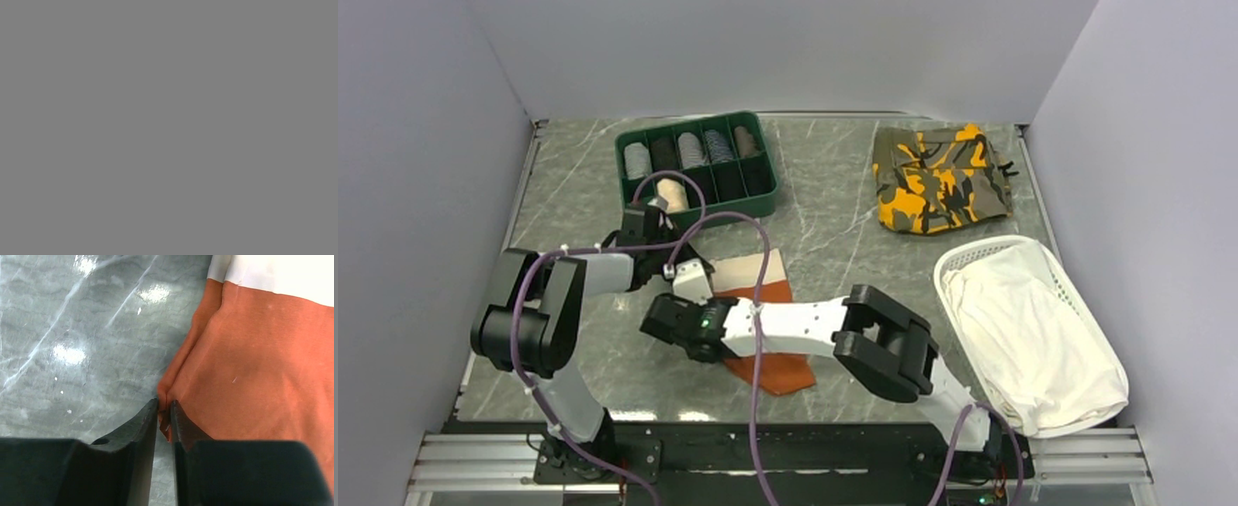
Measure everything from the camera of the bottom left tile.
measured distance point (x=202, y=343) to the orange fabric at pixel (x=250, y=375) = 1.6 in
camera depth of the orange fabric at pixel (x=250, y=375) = 5.7 in
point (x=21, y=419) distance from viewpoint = 6.0 in
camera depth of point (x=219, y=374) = 5.7 in
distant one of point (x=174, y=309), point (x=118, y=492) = point (x=174, y=309)
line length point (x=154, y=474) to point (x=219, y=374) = 3.8 in
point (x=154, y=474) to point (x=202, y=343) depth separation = 1.1 in
